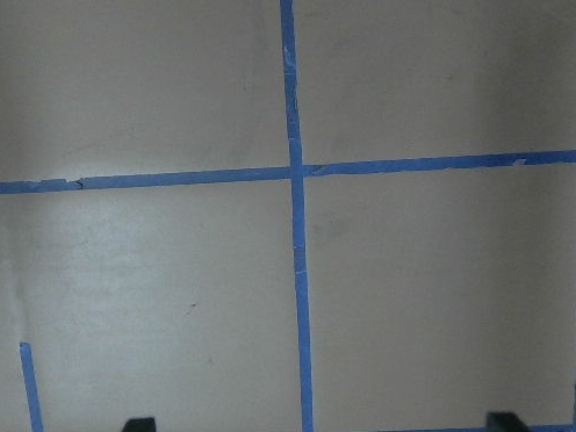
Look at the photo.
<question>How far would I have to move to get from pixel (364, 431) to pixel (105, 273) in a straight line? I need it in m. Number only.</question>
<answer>0.267</answer>
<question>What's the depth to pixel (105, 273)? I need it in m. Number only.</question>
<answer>0.458</answer>
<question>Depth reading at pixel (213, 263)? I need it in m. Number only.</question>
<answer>0.455</answer>
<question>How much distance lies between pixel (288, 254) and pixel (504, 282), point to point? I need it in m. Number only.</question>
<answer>0.183</answer>
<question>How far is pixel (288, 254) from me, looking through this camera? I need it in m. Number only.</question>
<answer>0.453</answer>
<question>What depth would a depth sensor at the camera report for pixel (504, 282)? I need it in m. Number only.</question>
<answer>0.455</answer>
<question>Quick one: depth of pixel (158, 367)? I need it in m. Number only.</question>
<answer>0.471</answer>
